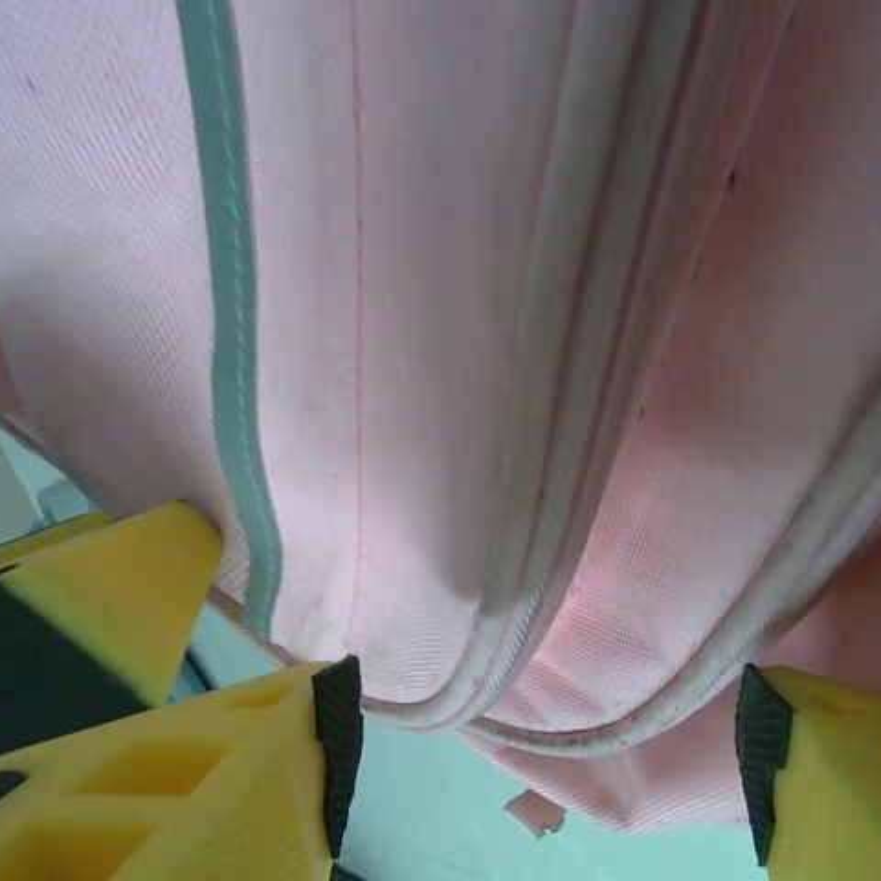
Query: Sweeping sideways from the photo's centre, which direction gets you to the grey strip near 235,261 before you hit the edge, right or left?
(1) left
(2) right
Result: (1) left
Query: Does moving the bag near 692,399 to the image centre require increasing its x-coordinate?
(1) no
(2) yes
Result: (1) no
